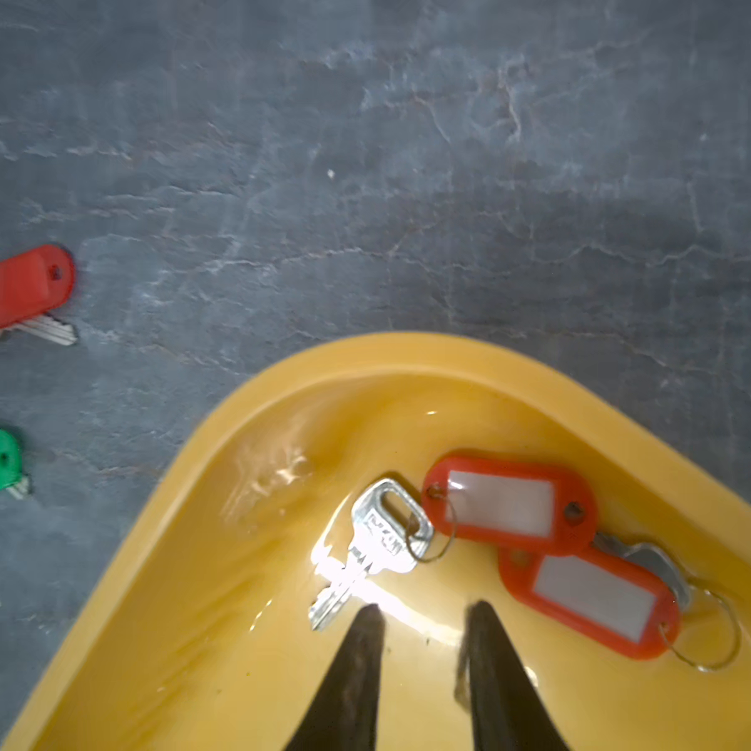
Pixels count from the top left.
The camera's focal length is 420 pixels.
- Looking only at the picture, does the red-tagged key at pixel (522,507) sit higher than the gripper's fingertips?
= yes
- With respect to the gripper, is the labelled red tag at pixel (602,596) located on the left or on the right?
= right
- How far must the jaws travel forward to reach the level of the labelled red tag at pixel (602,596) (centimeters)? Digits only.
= 1.4
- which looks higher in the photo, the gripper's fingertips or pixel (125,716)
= the gripper's fingertips
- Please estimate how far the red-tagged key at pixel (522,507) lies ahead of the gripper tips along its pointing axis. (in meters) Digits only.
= 0.025
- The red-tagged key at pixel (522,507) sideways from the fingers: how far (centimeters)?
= right 2.6
